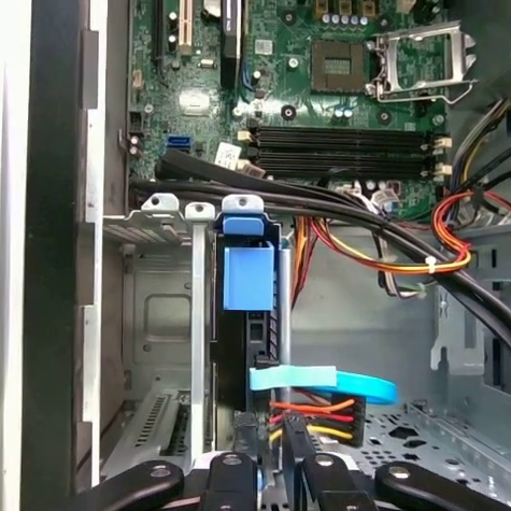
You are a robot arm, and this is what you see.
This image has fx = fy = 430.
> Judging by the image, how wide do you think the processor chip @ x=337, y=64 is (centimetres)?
4.1cm
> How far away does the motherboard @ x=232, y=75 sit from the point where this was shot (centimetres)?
28.0cm
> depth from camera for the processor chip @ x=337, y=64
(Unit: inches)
13.0in
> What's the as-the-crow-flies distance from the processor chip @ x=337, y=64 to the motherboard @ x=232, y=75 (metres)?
0.099m
